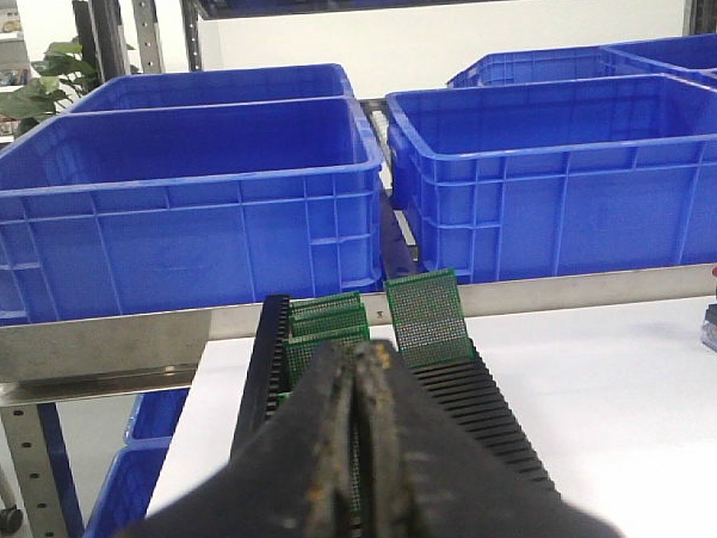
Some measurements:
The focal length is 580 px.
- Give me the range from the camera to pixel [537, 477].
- 34.8cm.
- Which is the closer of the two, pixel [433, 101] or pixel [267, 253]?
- Pixel [267, 253].
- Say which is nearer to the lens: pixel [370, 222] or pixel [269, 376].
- Pixel [269, 376].
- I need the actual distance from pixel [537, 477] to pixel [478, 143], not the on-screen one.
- 61.2cm.
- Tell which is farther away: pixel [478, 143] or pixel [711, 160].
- Pixel [478, 143].
